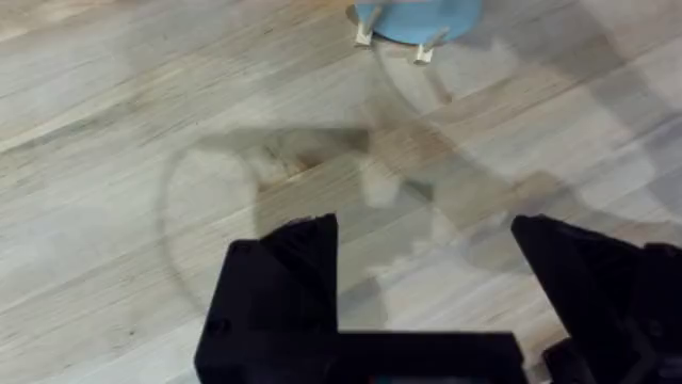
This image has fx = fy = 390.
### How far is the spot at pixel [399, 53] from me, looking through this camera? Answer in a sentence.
By my estimate, the spot at pixel [399, 53] is 42.5 centimeters from the camera.

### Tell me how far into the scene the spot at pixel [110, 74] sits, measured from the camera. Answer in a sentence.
The depth of the spot at pixel [110, 74] is 38.2 centimeters.

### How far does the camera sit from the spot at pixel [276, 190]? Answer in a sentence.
The spot at pixel [276, 190] appears at a camera distance of 41.2 centimeters.

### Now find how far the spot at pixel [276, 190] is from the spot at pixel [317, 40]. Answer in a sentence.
The Euclidean distance from the spot at pixel [317, 40] to the spot at pixel [276, 190] measures 16.5 centimeters.

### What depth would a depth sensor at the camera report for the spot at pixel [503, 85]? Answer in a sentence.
In this image, the depth of the spot at pixel [503, 85] is roughly 44.5 centimeters.

